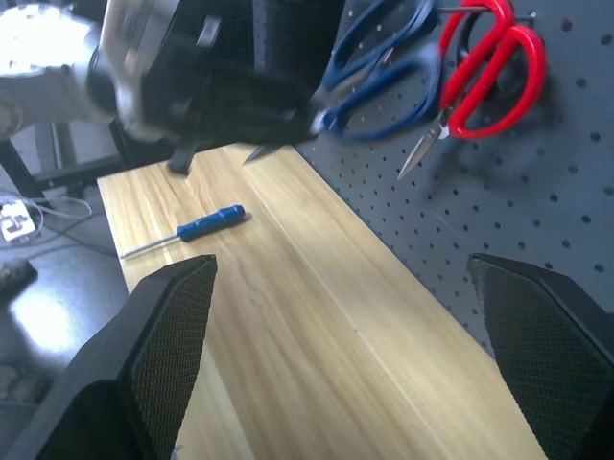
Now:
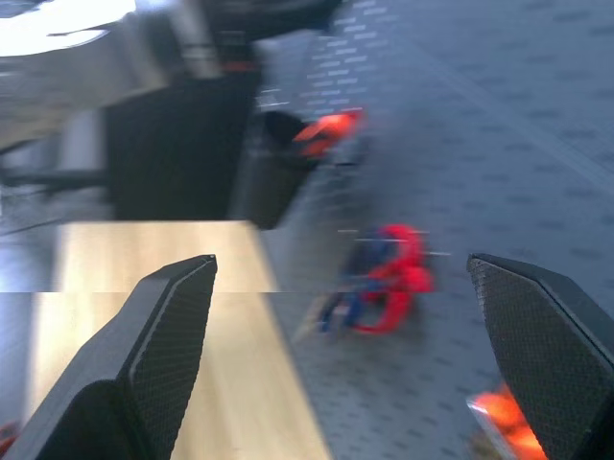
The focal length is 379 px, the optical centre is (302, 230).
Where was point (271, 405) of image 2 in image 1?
[368, 288]
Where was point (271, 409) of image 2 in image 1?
[369, 291]
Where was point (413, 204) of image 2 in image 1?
out of view
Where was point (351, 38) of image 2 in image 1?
out of view
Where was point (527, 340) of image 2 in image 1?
on the gripper
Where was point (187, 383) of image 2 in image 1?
on the gripper
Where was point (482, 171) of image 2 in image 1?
out of view
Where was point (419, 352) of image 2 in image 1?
[535, 155]
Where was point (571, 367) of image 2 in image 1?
on the gripper
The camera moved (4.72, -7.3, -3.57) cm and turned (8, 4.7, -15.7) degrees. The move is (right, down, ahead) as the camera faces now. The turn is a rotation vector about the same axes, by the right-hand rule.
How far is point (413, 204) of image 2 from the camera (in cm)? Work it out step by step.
Same point in image 1: out of view, so can't triangulate
Depth ≈ 31.2 cm
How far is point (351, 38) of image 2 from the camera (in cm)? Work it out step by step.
Same point in image 1: out of view, so can't triangulate
Depth ≈ 39.1 cm
